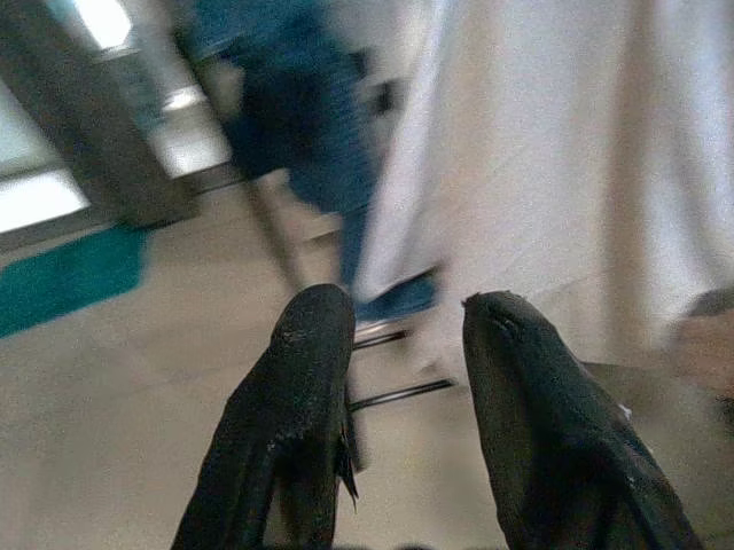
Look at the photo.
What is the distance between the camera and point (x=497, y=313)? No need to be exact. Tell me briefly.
Somewhere near 8 cm.

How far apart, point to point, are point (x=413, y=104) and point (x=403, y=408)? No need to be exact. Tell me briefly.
Estimated: 64 cm.

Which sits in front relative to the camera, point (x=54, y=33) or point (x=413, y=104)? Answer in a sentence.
Point (x=413, y=104) sits closer.

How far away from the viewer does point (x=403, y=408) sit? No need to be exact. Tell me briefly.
91 cm or so.

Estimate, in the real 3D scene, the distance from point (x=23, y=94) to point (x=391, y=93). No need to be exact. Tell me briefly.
approx 96 cm

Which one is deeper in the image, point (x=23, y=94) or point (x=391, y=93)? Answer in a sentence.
My answer is point (x=23, y=94).

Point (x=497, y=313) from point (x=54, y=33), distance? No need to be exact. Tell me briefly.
~118 cm

